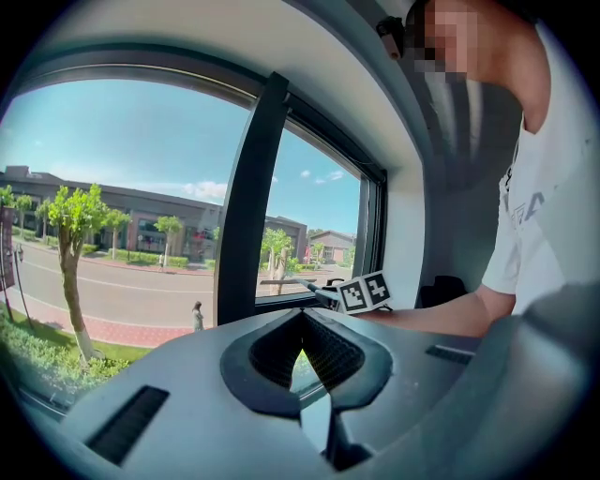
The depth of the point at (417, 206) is 742 mm.
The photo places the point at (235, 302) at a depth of 347 mm.
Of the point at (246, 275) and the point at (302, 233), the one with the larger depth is the point at (302, 233).
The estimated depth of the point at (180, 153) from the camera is 316 mm.
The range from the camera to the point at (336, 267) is 778 mm.
